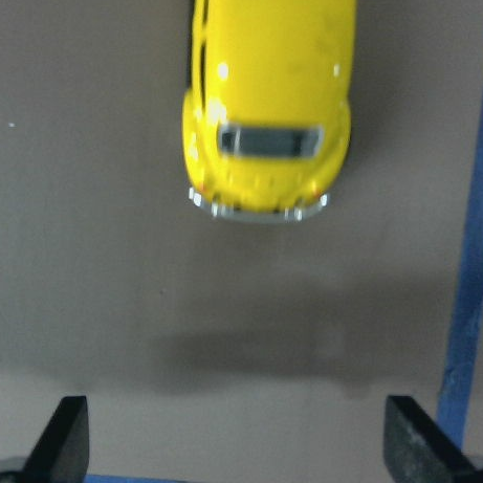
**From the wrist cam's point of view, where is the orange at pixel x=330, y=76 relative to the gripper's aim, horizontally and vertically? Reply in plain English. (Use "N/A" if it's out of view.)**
N/A

**How far left or right should I steer the arm to line up with the car at pixel x=268, y=96? Reply in plain English. (Use "N/A" if it's out of view.)**
For the fingers to line up with the car at pixel x=268, y=96, the hand should shift 0.005 meters right.

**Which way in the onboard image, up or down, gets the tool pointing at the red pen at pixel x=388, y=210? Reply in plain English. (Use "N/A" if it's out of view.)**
N/A

